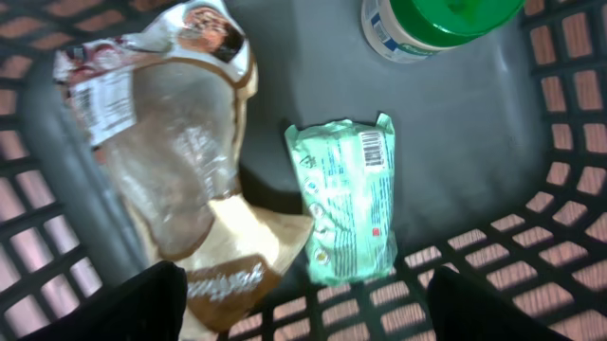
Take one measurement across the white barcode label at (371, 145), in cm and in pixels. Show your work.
Physical size ≈ 2.8 cm
Edge pixels: (370, 131), (373, 169)
Apparent size = √((373 − 370)² + (169 − 131)²) = 38 px
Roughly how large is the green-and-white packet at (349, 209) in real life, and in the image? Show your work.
Physical size ≈ 11.5 cm
Edge pixels: (338, 121), (359, 279)
Apparent size = √((359 − 338)² + (279 − 121)²) = 159 px
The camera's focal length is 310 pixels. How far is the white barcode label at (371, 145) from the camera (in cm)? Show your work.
Depth = focal length × physical size ÷ apparent size = 310 × 2.8 ÷ 38 = 22.8 cm
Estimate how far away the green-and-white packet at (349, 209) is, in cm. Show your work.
Depth = focal length × physical size ÷ apparent size = 310 × 11.5 ÷ 159 = 22.4 cm
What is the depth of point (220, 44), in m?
0.177
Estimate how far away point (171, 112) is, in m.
0.178
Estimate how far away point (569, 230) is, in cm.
19.8
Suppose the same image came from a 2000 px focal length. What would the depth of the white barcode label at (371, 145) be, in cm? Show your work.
Depth = focal length × physical size ÷ apparent size = 2000 × 2.8 ÷ 38 = 147.4 cm
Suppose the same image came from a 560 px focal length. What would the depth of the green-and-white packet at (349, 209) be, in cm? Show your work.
Depth = focal length × physical size ÷ apparent size = 560 × 11.5 ÷ 159 = 40.5 cm
